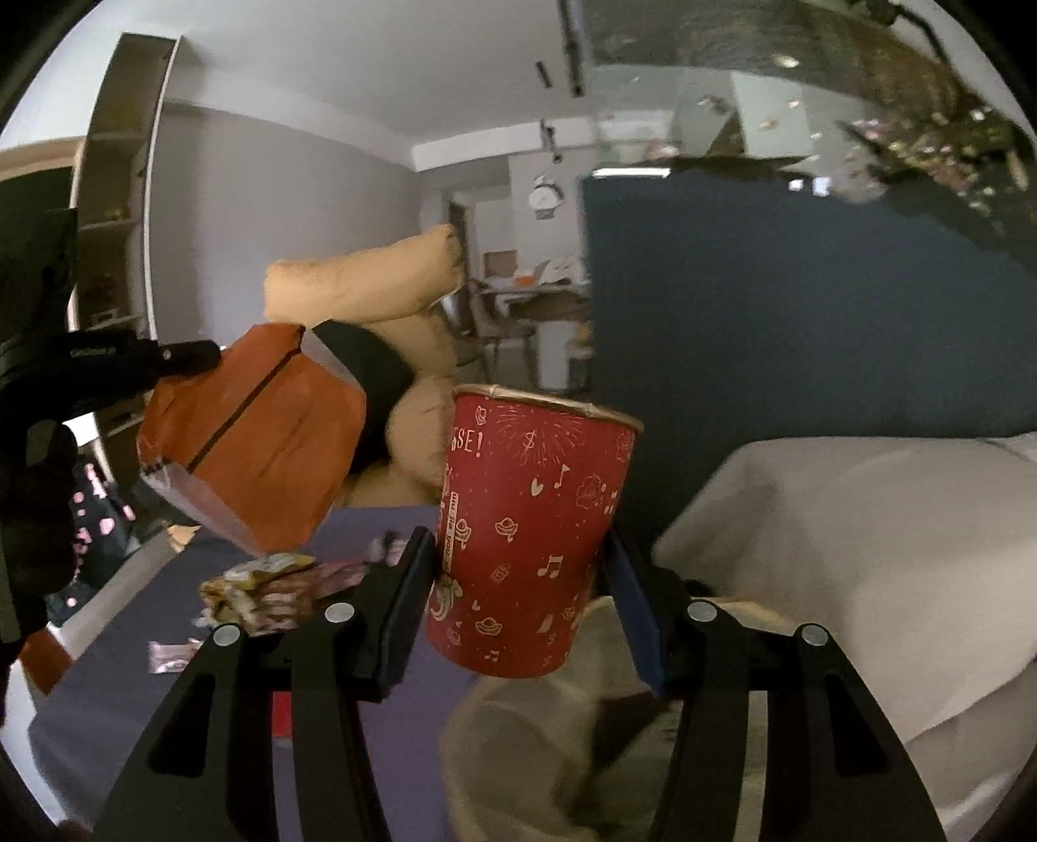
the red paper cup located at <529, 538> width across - 45 mm
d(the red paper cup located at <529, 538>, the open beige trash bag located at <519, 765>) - 232 mm
